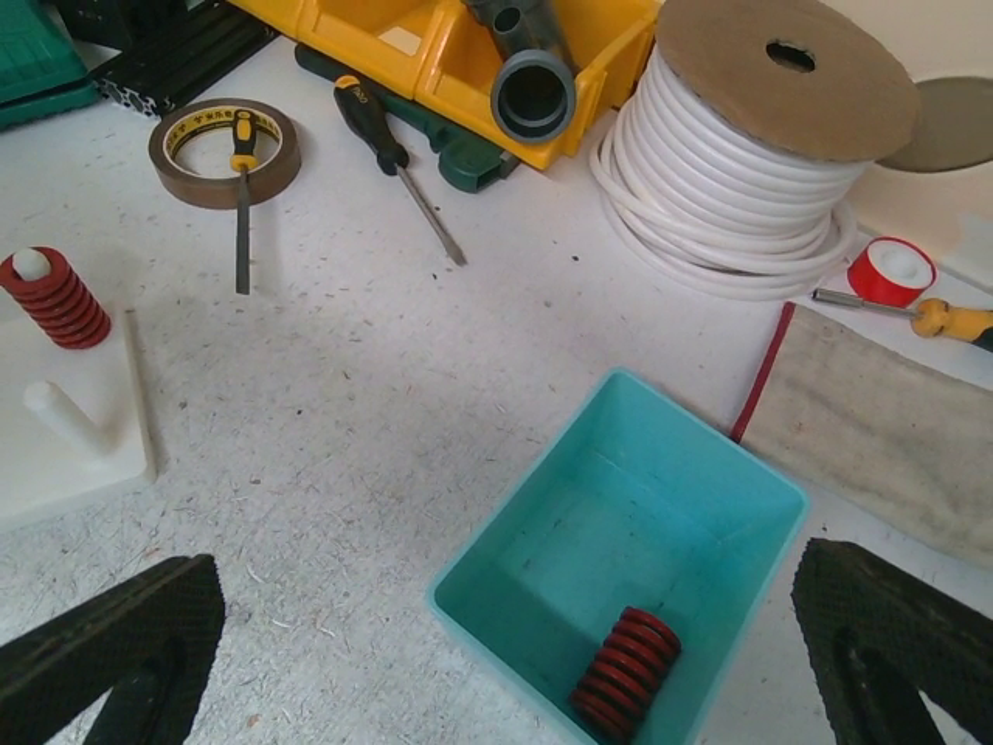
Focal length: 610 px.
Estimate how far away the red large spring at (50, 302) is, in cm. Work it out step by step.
True span ≈ 3.0 cm
Edges: (33, 319), (78, 276)
Span in the image = √((78 − 33)² + (319 − 276)²) = 62 px
Distance from the camera = focal length × true span ÷ span in the image = 610 × 3.0 ÷ 62 = 29.5 cm
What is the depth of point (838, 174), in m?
0.362
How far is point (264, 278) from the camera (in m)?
0.385
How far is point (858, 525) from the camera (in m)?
0.341
